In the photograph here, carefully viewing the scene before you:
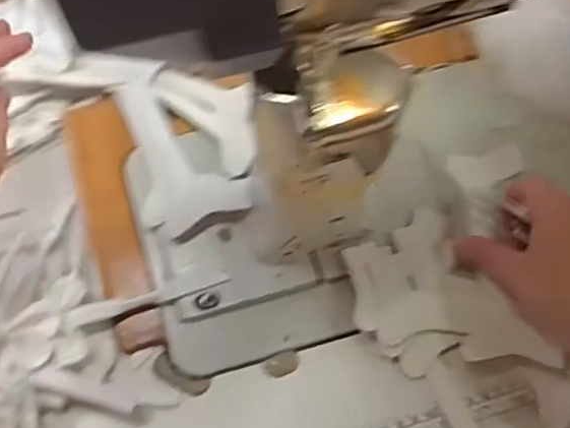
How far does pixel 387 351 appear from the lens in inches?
17.42

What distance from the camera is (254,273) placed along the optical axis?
465 mm

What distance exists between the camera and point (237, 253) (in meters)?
0.468

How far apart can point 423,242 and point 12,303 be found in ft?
0.924

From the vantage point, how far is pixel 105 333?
0.453 m

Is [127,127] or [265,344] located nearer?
[265,344]

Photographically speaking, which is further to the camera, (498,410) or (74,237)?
(74,237)

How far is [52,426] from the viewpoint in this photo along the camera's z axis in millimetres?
425

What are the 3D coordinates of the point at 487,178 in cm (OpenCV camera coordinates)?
(14.8, -2.6, 49.4)

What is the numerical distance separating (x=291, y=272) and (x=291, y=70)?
0.654ft

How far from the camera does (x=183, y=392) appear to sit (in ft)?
1.446

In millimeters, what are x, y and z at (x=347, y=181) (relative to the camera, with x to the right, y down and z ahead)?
(34, -17, 360)

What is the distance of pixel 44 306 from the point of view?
44.3 cm

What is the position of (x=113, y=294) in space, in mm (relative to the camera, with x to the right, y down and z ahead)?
(-121, 57, 475)

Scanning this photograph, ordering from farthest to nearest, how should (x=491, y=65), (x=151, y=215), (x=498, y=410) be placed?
(x=491, y=65) > (x=151, y=215) > (x=498, y=410)

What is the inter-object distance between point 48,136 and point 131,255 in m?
0.123

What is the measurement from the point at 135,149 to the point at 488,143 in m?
0.261

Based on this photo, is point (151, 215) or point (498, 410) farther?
point (151, 215)

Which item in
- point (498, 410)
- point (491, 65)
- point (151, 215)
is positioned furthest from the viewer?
point (491, 65)

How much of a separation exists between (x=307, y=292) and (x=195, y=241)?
0.280 ft

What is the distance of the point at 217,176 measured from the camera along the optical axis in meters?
0.476

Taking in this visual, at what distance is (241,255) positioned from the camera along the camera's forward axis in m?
0.467

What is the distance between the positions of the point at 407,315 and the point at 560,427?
0.120 meters
